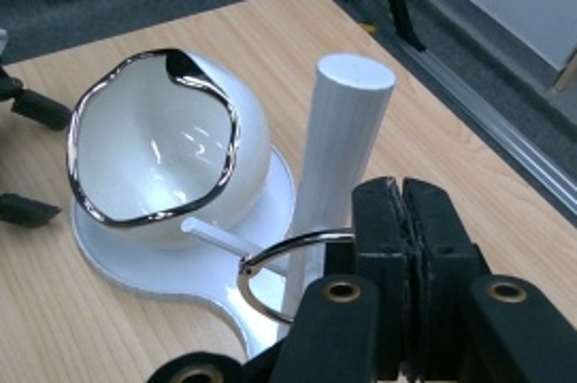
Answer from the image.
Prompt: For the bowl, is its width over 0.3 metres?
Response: no

